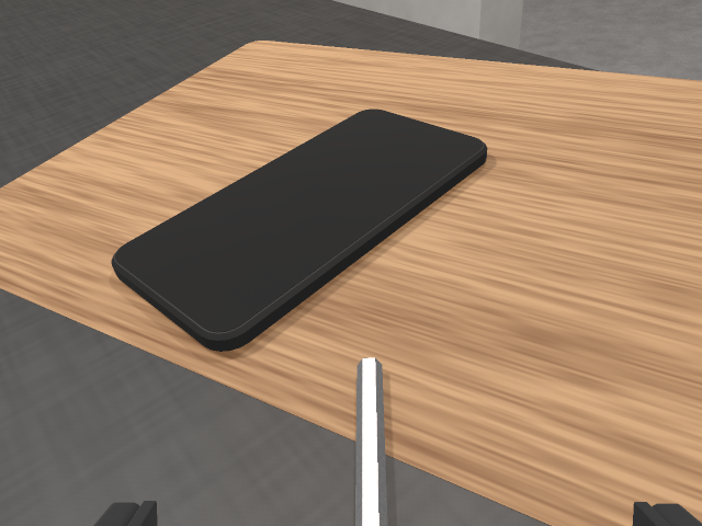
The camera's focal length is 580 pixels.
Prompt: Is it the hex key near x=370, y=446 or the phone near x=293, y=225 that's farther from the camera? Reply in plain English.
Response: The phone, I'd say.

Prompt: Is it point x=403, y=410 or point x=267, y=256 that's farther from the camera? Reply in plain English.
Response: Point x=267, y=256, I'd say.

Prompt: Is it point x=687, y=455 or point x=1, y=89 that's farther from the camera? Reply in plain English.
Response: Point x=1, y=89, I'd say.

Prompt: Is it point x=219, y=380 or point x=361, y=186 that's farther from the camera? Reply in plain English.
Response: Point x=361, y=186, I'd say.

